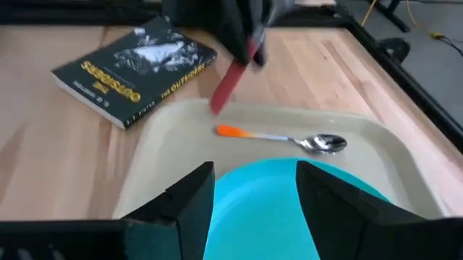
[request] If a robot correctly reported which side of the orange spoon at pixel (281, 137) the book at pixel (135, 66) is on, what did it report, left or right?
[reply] left
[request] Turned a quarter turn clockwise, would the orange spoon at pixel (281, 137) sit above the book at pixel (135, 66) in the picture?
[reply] no
